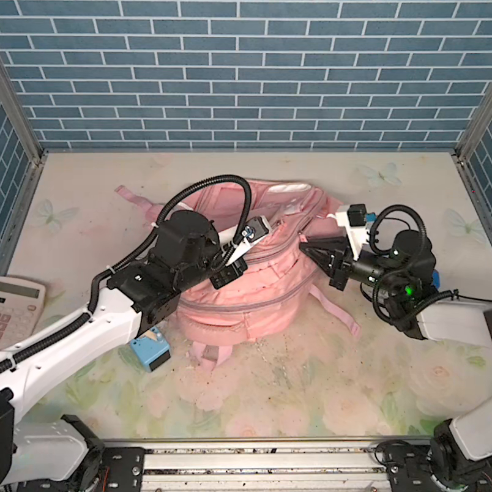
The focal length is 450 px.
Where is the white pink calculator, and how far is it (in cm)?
(10, 310), 91.8 cm
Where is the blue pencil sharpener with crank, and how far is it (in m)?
(152, 349), 0.826 m
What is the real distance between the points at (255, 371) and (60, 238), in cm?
54.9
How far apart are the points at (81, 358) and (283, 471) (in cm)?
46.3
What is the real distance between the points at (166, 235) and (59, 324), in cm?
16.7
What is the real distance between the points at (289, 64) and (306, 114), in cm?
14.8
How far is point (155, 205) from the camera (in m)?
1.09
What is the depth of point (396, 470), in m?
0.75
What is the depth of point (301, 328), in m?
0.92
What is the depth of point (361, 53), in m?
1.04
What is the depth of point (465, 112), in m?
1.19
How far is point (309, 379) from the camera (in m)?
0.85
